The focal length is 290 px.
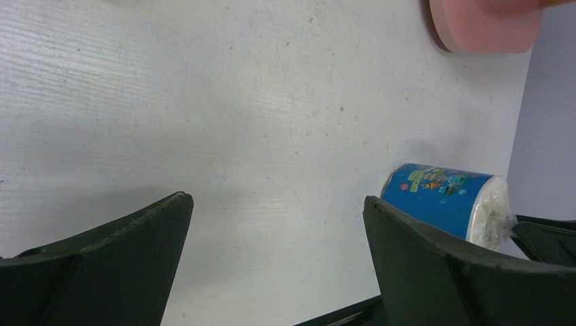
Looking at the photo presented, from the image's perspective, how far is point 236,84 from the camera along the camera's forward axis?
0.218 meters

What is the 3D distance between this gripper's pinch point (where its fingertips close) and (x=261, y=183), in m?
0.097

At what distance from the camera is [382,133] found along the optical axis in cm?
33.9

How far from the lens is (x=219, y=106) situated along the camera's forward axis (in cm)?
21.3

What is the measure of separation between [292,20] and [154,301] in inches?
8.71

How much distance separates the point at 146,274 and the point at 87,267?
0.107 feet

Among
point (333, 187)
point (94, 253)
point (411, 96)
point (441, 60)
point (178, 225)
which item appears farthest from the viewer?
point (441, 60)

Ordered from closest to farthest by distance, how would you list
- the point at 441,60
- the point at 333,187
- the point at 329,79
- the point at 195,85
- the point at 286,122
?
the point at 195,85, the point at 286,122, the point at 329,79, the point at 333,187, the point at 441,60

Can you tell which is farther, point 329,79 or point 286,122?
point 329,79

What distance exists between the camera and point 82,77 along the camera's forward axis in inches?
6.33

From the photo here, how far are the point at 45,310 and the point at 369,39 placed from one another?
0.321 metres

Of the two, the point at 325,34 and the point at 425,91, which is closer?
the point at 325,34

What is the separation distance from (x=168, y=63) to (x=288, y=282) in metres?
0.215

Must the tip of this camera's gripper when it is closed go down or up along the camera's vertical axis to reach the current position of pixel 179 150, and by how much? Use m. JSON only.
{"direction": "up", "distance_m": 0.028}

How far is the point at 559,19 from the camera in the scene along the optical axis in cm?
61.8

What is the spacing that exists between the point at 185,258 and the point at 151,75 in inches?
5.03

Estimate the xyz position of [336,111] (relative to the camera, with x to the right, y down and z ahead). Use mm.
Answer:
(49, -54, 287)

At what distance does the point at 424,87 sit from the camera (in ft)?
1.246

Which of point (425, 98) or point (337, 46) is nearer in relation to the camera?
point (337, 46)

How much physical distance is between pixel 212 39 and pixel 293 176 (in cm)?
12.9

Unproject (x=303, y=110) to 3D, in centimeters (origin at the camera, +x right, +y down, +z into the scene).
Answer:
(1.5, -5.0, 26.2)

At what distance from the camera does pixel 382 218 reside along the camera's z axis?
4.77 inches

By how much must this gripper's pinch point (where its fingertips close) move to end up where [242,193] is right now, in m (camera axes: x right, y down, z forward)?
(-0.030, 0.004, 0.086)

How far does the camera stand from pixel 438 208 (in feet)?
0.987

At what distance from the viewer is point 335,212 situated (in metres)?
0.308

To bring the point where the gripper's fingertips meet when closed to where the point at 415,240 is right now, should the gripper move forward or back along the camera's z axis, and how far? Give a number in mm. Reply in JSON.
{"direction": "back", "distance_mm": 59}

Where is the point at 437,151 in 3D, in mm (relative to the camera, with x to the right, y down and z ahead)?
(222, -22, 429)
